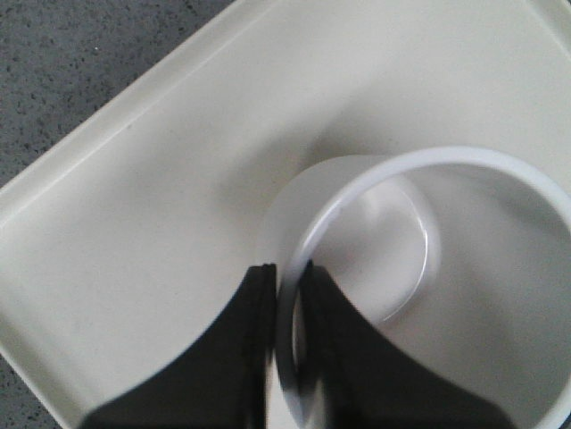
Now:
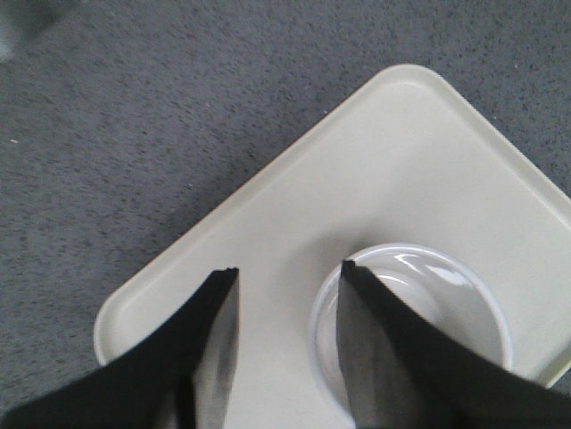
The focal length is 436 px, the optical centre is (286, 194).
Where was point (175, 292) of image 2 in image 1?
[76, 207]
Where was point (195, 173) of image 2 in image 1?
[103, 31]
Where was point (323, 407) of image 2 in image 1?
hidden
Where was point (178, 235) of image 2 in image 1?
[80, 124]
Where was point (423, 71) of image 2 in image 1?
out of view
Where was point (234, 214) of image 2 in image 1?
[163, 95]
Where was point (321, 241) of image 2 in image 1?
[291, 138]
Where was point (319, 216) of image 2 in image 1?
[290, 102]
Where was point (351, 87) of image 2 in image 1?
out of view
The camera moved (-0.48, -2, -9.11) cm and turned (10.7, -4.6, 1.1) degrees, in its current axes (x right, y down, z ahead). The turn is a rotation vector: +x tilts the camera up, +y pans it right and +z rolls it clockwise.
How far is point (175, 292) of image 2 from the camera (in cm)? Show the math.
Match in image 1: (76, 207)
Lens distortion: small
Corrected for the turn = (76, 207) rotated by (-10.7, 4.6, -1.1) degrees = (114, 292)
Disparity in x = 114 − 175 = -61 px
Pixels from centre = 114 − 286 = -172 px
Depth = (focal length × move right − pixels from centre × move ahead) ÷ disparity = (436 × (-0.48) − (-172) × (-9.11)) ÷ (-61) = (-209.28 − 1566.92) ÷ (-61) = -1776.2 ÷ (-61) = 29.1 cm
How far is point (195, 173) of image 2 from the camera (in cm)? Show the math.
Match in image 1: (103, 31)
Lens distortion: small
Corrected for the turn = (103, 31) rotated by (-10.7, 4.6, -1.1) degrees = (149, 125)
Disparity in y = 125 − 173 = -48 px
Pixels from centre = 125 − 194 = -69 px
Depth = (focal length × move down − pixels from centre × move ahead) ÷ disparity = (436 × (-2) − (-69) × (-9.11)) ÷ (-48) = (-872 − 628.59) ÷ (-48) = -1500.59 ÷ (-48) = 31.3 cm
